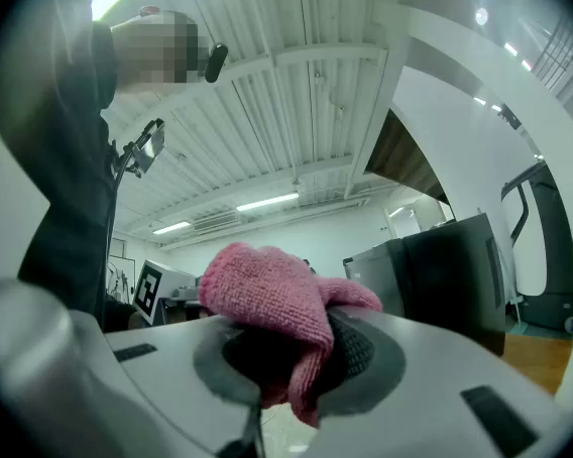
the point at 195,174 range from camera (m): 2.2
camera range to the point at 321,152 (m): 2.3
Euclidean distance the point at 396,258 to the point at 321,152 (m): 2.4
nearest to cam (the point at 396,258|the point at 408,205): point at 396,258
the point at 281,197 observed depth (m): 2.7
